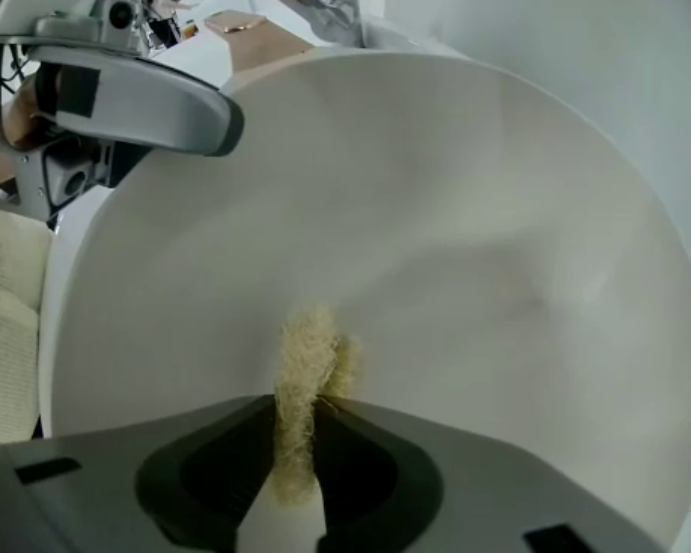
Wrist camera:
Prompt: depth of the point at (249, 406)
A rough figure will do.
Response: 9 cm

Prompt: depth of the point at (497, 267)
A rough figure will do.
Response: 15 cm

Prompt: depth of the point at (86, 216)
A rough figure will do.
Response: 15 cm

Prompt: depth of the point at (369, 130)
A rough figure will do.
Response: 12 cm

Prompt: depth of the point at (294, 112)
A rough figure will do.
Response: 10 cm

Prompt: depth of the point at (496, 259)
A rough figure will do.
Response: 15 cm

